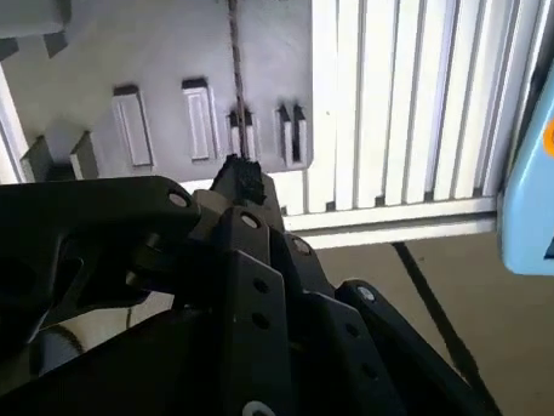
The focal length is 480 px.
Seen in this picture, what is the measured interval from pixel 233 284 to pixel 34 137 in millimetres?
299

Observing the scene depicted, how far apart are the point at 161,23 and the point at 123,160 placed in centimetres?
10.1

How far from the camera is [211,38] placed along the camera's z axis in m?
0.308

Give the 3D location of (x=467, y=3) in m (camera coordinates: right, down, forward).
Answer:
(0.123, -0.134, 0.323)

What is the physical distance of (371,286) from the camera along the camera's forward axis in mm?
122

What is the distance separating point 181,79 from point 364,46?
0.413ft

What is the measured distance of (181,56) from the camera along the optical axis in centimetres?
31.2

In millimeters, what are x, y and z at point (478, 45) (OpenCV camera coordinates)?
(137, -111, 340)

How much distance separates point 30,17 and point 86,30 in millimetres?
140

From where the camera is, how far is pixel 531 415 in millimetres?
1578

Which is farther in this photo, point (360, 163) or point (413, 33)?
point (360, 163)

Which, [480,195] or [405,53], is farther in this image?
[480,195]

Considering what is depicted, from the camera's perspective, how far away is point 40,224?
7.8 cm

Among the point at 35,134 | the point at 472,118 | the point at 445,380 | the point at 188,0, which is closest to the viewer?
the point at 445,380

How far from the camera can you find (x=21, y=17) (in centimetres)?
16.6

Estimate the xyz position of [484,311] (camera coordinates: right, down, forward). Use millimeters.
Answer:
(587, 294, 1422)

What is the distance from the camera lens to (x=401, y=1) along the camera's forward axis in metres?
0.318

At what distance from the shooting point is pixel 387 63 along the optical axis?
33.8cm

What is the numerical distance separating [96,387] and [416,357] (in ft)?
0.215

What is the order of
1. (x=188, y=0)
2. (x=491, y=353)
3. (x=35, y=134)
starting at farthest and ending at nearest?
(x=491, y=353) → (x=35, y=134) → (x=188, y=0)

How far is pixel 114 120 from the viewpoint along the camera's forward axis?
0.327 m

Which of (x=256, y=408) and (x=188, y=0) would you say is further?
(x=188, y=0)

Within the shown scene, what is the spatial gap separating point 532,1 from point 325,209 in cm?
19.8
